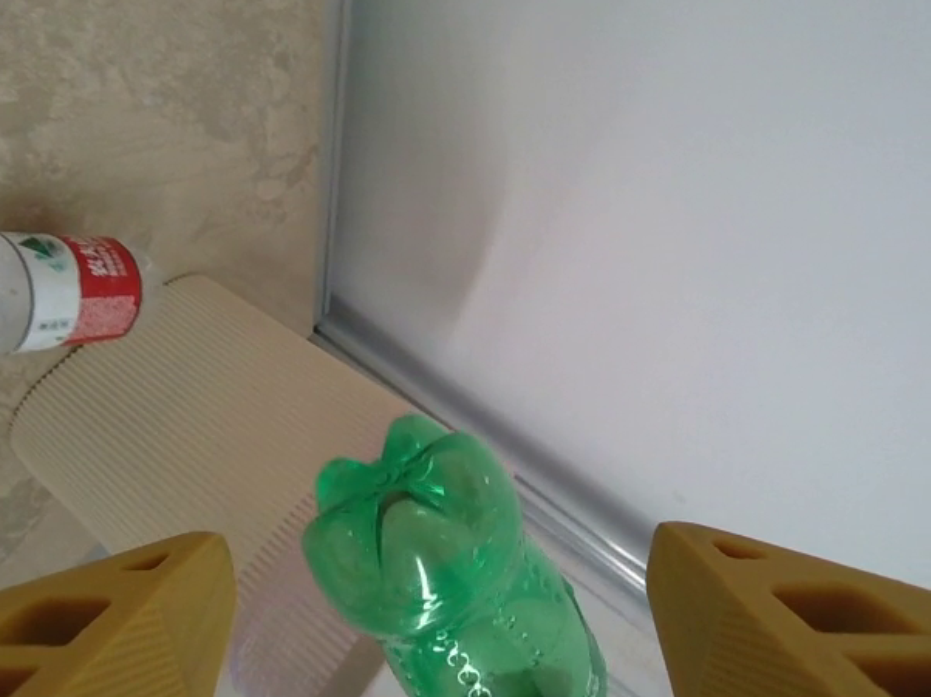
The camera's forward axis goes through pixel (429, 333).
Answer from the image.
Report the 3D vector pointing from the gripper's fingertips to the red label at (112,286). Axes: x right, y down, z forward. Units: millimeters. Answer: -175, -60, 235
